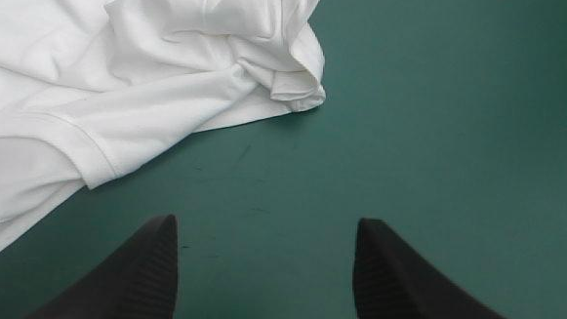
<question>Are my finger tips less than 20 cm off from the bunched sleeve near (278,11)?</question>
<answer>No</answer>
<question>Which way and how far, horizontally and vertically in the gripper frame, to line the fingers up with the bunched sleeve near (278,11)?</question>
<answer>Right by 1.0 cm / up by 2.8 cm</answer>
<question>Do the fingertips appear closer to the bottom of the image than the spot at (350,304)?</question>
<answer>No</answer>
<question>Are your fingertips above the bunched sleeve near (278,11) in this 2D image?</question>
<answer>No</answer>
